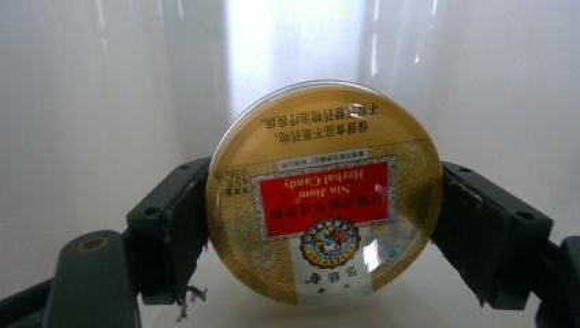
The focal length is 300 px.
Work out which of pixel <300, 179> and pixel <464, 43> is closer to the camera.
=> pixel <300, 179>
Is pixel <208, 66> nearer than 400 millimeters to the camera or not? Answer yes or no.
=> Yes
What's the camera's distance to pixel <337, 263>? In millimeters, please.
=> 87
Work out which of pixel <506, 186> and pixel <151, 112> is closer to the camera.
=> pixel <151, 112>
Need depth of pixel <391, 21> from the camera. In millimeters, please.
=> 169
